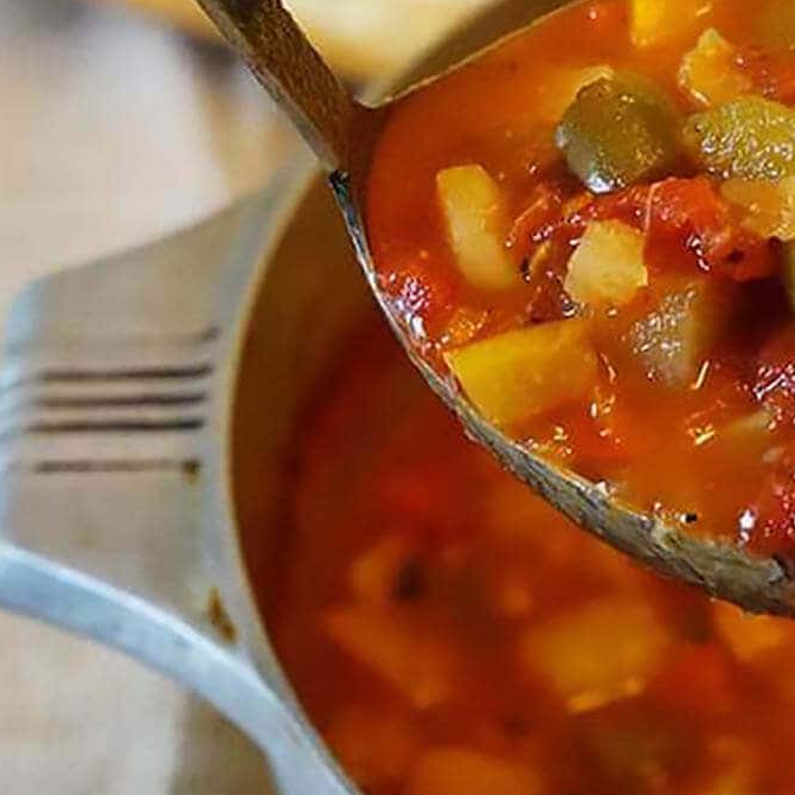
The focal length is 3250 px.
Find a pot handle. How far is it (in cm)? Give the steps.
Pixel: (122, 456)
Opposite edges: (122, 256), (122, 648)
Apparent size = 648 - 256 = 392 px
Actual size: about 4.5 cm
Depth = focal length * actual size / apparent size = 3250 * 4.5 / 392 = 37.3 cm
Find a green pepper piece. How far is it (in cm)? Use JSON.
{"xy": [764, 139], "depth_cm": 32.6}
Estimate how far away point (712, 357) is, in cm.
32.0
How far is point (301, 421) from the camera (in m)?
0.429
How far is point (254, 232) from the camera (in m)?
0.395
